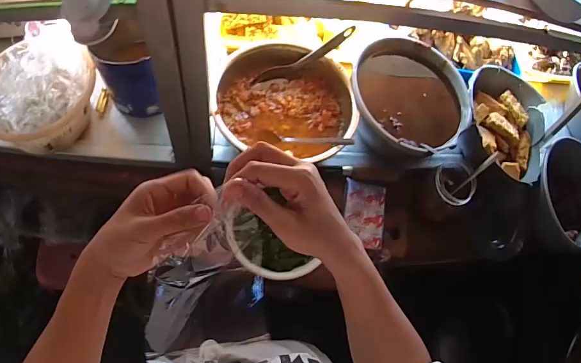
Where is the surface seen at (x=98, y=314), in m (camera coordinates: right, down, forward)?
(-0.175, 0.139, 0.339)

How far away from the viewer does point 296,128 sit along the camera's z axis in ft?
2.114

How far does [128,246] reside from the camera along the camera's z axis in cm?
32.2

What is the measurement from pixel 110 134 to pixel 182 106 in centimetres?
24.5

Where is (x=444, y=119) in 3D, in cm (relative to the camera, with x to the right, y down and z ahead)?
(28.1, -9.5, 66.7)

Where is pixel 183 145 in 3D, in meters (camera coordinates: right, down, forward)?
(-0.159, -0.054, 0.572)

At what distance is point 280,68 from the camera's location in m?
0.676

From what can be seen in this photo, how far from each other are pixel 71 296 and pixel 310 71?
52.6 centimetres

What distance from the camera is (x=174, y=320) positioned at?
0.310 metres

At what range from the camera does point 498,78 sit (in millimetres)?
749

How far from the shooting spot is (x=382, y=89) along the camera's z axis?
67.5cm

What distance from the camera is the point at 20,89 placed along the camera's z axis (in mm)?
533

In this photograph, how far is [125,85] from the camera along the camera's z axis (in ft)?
1.962

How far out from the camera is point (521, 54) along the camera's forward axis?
0.885 m
